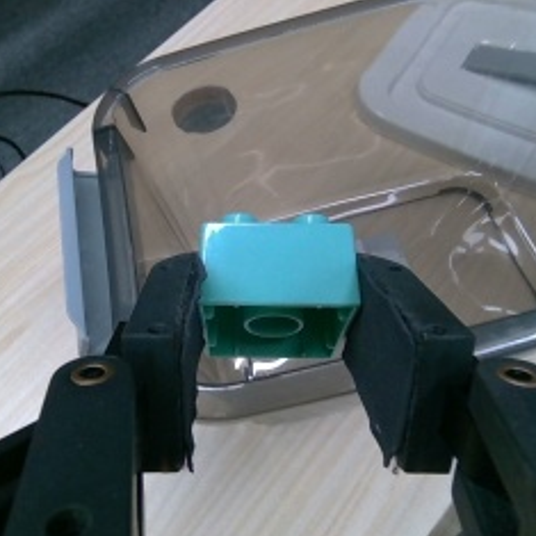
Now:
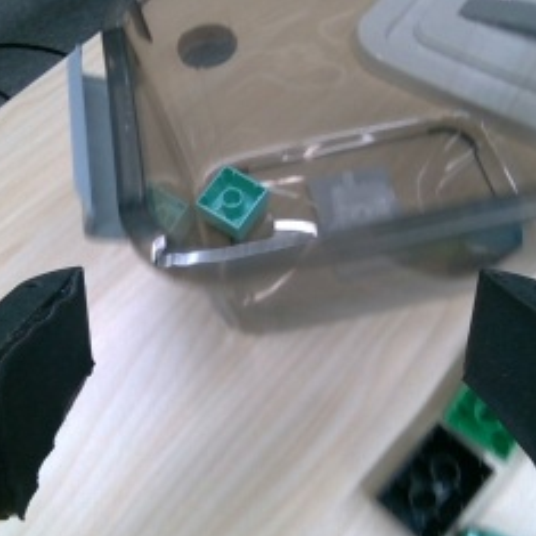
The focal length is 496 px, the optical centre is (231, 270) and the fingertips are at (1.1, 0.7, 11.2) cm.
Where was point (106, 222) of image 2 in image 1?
[100, 341]
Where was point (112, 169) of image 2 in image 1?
[105, 274]
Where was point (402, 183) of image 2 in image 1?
[415, 250]
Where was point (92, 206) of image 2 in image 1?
[86, 328]
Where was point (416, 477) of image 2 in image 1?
out of view
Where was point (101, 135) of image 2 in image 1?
[93, 239]
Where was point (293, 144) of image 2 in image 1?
[296, 212]
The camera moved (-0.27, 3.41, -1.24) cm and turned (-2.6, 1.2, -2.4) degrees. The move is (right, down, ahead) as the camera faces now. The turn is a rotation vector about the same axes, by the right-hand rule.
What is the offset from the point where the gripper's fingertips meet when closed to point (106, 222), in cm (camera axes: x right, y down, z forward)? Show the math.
In image 1: (100, 341)
Lens distortion: small
With the camera's turn undone = (100, 341) rotated by (2.6, -1.2, 2.4) degrees = (87, 313)
Disparity in y = 313 − 222 = 91 px
Pixels from centre = 313 − 270 = 43 px
Depth = (focal length × move down − pixels from centre × move ahead) ÷ disparity = (496 × 3.41 − 43 × (-1.24)) ÷ 91 = (1691.36 − (-53.32)) ÷ 91 = 1744.68 ÷ 91 = 19.2 cm
Right of the camera = (x − centre x) × depth ÷ focal length = (106 − 231) × 19.2 ÷ 496 = -4.8 cm
Down from the camera = (y − centre y) × depth ÷ focal length = (222 − 270) × 19.2 ÷ 496 = -1.9 cm
From the fingertips = (right, down, depth) − fingertips = (-4.8, -1.9, 19.2) − (1.1, 0.7, 11.2) = (-5.9, -2.6, 8.0) cm
If I closed now, would that point be between the fingertips? no
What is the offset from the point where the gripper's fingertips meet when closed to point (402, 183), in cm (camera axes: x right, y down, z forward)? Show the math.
In image 1: (415, 250)
Lens distortion: small
With the camera's turn undone = (415, 250) rotated by (2.6, -1.2, 2.4) degrees = (405, 235)
Disparity in y = 235 − 183 = 52 px
Pixels from centre = 235 − 270 = -35 px
Depth = (focal length × move down − pixels from centre × move ahead) ÷ disparity = (496 × 3.41 − (-35) × (-1.24)) ÷ 52 = (1691.36 − 43.4) ÷ 52 = 1647.96 ÷ 52 = 31.7 cm
Right of the camera = (x − centre x) × depth ÷ focal length = (402 − 231) × 31.7 ÷ 496 = 10.9 cm
Down from the camera = (y − centre y) × depth ÷ focal length = (183 − 270) × 31.7 ÷ 496 = -5.6 cm
From the fingertips = (right, down, depth) − fingertips = (10.9, -5.6, 31.7) − (1.1, 0.7, 11.2) = (9.8, -6.3, 20.5) cm
If I closed now, would that point be between the fingertips? no
